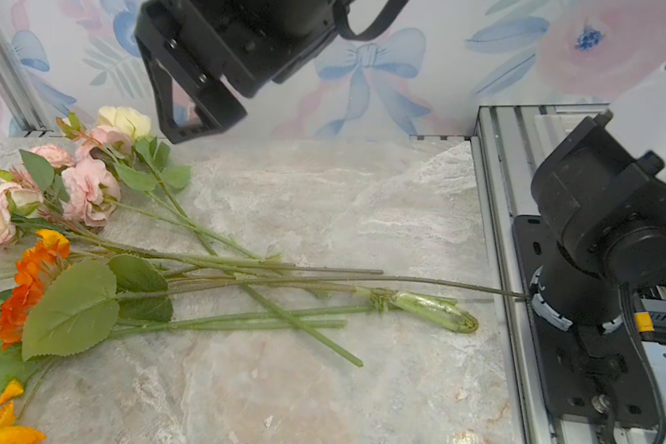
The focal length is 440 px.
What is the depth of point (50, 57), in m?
0.696
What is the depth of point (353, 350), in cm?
38.3
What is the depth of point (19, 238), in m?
0.526
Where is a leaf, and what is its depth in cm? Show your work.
Location: (70, 321)
Endpoints: (30, 313), (118, 303)
Size in pixels = √((118 - 30)² + (313 - 303)²) = 89 px
Real size ≈ 7.2 cm
Depth = focal length × real size / size in pixels = 440 × 7.2 / 89 = 35.6 cm
